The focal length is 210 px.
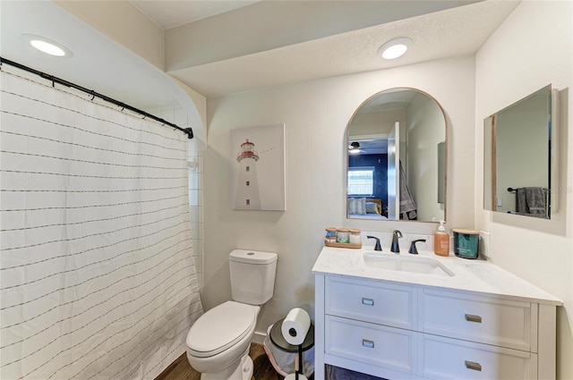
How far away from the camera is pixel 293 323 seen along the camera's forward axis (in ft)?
3.95

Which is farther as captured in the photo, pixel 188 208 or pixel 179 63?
pixel 188 208

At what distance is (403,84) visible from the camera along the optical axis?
1375 mm

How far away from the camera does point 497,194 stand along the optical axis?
1079mm

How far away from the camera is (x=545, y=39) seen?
0.82 m

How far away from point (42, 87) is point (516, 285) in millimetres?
2229

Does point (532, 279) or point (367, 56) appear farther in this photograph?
point (367, 56)

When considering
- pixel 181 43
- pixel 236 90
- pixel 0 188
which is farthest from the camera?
pixel 236 90

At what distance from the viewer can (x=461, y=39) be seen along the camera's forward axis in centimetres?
113

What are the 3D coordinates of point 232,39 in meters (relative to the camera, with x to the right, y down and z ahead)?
(-0.34, -0.93, 1.28)

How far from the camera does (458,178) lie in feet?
4.24

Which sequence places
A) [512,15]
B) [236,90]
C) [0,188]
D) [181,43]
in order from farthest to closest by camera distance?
[236,90] > [181,43] > [512,15] > [0,188]

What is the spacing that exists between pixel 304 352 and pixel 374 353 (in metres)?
0.51

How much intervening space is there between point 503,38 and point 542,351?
1.41 metres

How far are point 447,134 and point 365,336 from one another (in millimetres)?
1283

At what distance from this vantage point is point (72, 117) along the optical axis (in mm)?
1010

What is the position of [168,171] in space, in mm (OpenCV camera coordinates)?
(-907, -145, 1589)

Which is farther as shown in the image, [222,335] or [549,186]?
[222,335]

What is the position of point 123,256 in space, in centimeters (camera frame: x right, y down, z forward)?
(-100, 40, 126)

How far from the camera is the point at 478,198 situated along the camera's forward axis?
4.06 ft

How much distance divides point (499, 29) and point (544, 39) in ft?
1.07

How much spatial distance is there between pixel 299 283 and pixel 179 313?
39.3 inches

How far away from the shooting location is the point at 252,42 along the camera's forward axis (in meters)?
1.24
